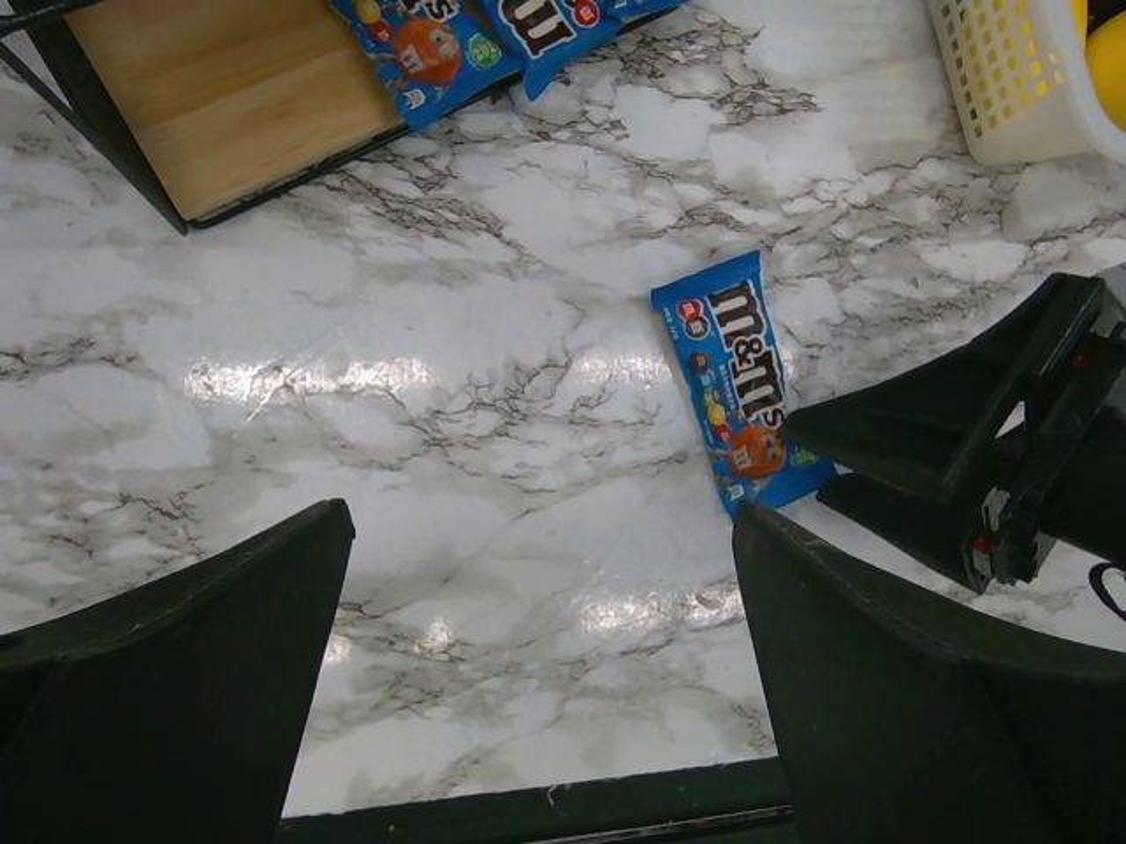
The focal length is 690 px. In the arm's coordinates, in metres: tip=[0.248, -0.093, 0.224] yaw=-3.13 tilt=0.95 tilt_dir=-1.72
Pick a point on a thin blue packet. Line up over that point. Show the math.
Thin blue packet: pixel (435, 53)
Spot straight below the gripper: (464, 492)
Offset right in the picture ≈ -0.018 m
Offset up in the picture ≈ 0.209 m
Picture right, in the arm's axes = (cos(yaw), sin(yaw)) = (cos(-3.13), sin(-3.13)) = (-1.000, -0.012)
Picture up, in the arm's axes = (-sin(yaw), cos(yaw)) = (0.012, -1.000)
Move = offset right * picture right + offset up * picture up = -0.018 * (-1.000, -0.012) + 0.209 * (0.012, -1.000) = (0.021, -0.209) m
Goal = tip + move = (0.248, -0.093) + (0.021, -0.209) = (0.269, -0.302) m
Distance to move = sqrt(0.021^2 + (-0.209)^2) = 0.210 m
Lined up already (within 0.02 m)? 0.210 >= 0.02, so no
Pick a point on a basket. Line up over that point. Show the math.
Basket: pixel (1014, 60)
Spot straight below the gripper: (464, 492)
Offset right in the picture ≈ 0.285 m
Offset up in the picture ≈ 0.228 m
Picture right, in the arm's axes = (cos(yaw), sin(yaw)) = (cos(-3.13), sin(-3.13)) = (-1.000, -0.012)
Picture up, in the arm's axes = (-sin(yaw), cos(yaw)) = (0.012, -1.000)
Move = offset right * picture right + offset up * picture up = 0.285 * (-1.000, -0.012) + 0.228 * (0.012, -1.000) = (-0.282, -0.231) m
Goal = tip + move = (0.248, -0.093) + (-0.282, -0.231) = (-0.034, -0.324) m
Distance to move = sqrt((-0.282)^2 + (-0.231)^2) = 0.365 m
Lined up already (within 0.02 m)? 0.365 >= 0.02, so no
